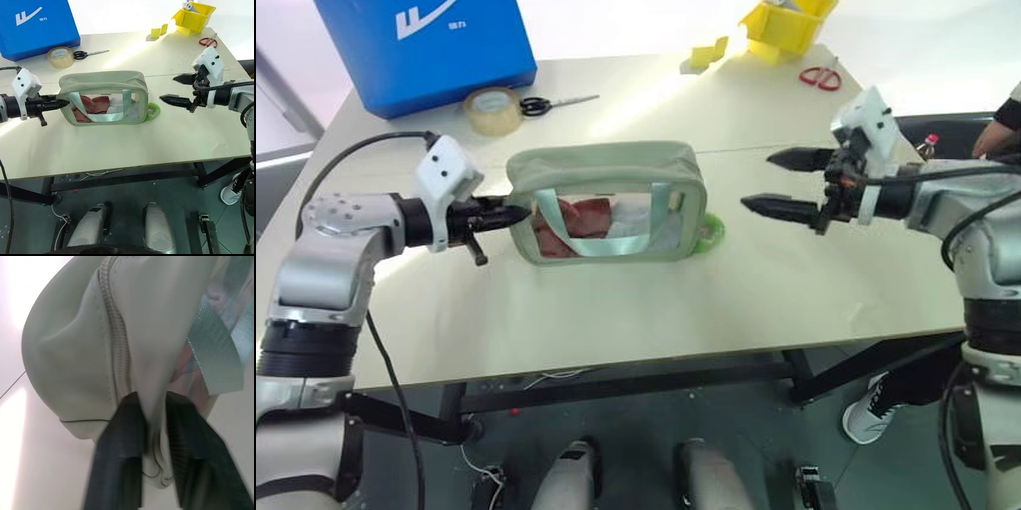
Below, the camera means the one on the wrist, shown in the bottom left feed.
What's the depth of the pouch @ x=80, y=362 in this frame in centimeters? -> 10.0 cm.
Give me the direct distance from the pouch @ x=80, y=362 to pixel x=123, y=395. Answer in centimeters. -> 2.6 cm.
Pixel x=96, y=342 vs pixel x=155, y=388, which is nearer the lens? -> Pixel x=155, y=388.
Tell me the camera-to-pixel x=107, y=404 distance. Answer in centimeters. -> 11.3 cm.
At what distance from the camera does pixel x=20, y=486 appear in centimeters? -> 19.9 cm.
